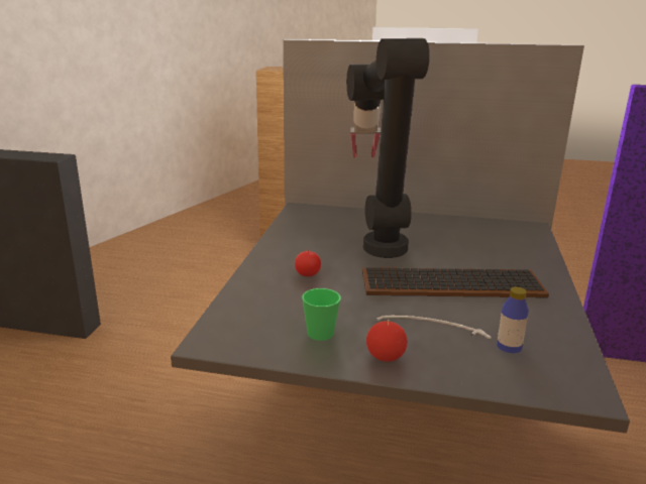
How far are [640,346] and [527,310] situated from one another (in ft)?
5.206

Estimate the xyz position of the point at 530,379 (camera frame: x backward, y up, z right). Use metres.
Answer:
(-1.150, -0.261, 0.392)

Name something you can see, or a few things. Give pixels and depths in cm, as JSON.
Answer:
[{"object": "bottle", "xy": [513, 322], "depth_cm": 120.4}, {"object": "cup", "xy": [321, 315], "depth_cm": 122.3}, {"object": "keyboard", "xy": [450, 282], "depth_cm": 147.9}]

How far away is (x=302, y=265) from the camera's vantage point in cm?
149.8

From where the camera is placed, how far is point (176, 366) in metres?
1.202

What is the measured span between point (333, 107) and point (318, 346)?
0.926 metres

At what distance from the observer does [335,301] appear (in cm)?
127.2

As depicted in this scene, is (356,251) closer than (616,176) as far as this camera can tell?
Yes

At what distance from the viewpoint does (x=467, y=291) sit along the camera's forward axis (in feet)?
4.741

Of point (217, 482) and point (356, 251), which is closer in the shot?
point (356, 251)

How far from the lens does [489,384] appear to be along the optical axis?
1132mm

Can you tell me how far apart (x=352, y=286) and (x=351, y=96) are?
1.716 ft

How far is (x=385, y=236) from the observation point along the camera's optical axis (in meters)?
1.648

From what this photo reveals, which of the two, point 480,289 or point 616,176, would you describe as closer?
point 480,289

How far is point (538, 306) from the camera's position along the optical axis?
141.6cm

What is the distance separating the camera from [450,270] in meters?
1.543

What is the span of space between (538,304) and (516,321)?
25.5cm

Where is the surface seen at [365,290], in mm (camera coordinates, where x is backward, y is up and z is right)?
(-1451, -118, 103)
